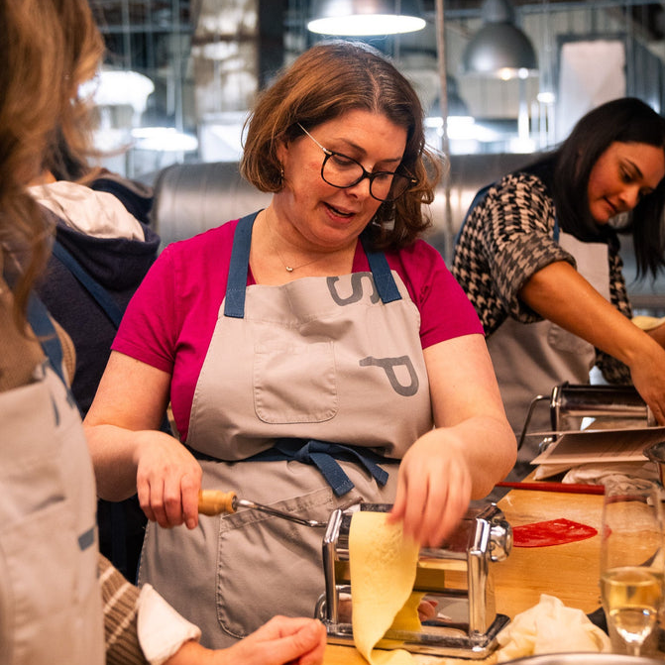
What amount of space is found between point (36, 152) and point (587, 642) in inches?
32.7

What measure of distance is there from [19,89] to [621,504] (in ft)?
2.57

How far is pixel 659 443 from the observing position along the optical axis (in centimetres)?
180

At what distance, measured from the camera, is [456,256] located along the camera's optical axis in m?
2.61

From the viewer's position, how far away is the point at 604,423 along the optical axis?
2.35 metres

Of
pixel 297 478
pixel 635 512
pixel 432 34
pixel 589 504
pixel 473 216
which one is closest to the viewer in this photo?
pixel 635 512

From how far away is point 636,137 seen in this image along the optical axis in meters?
2.52

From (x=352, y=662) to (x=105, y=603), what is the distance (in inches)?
12.6

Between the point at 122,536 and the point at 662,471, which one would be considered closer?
the point at 662,471

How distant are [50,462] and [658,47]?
15.7 meters

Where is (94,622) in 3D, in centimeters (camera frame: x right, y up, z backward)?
(-22, -27, -90)

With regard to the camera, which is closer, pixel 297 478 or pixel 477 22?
pixel 297 478

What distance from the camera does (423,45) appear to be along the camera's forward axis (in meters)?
13.9

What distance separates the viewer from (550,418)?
2.39m

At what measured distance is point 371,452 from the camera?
159 centimetres

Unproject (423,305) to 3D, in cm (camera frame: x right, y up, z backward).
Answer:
(16, 5, -167)

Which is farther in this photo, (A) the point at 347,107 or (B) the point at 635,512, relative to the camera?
(A) the point at 347,107

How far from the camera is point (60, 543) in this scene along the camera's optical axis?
0.85m

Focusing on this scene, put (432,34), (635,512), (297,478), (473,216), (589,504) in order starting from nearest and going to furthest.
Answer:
(635,512)
(297,478)
(589,504)
(473,216)
(432,34)

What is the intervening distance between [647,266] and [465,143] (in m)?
13.4

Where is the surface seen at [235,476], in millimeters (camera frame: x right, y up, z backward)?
(-157, -232, -1555)

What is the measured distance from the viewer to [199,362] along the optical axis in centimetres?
156

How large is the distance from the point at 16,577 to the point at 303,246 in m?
0.98
